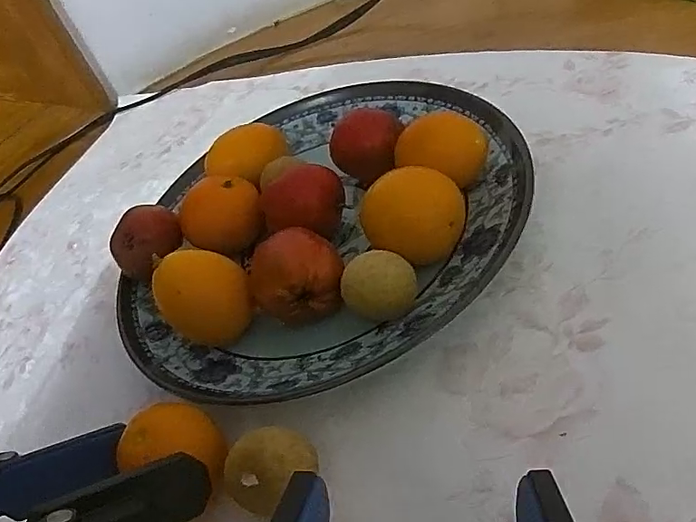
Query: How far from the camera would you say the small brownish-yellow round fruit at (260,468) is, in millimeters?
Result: The estimated depth of the small brownish-yellow round fruit at (260,468) from the camera is 144 millimeters.
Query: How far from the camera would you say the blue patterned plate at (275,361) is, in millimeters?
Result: The estimated depth of the blue patterned plate at (275,361) from the camera is 186 millimeters.
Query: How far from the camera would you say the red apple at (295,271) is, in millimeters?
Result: The estimated depth of the red apple at (295,271) from the camera is 174 millimeters.
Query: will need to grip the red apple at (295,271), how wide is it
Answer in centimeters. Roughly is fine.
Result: The real width of the red apple at (295,271) is roughly 3 centimeters.
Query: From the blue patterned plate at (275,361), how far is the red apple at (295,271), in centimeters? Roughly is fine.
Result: distance from the blue patterned plate at (275,361) to the red apple at (295,271) is roughly 3 centimeters
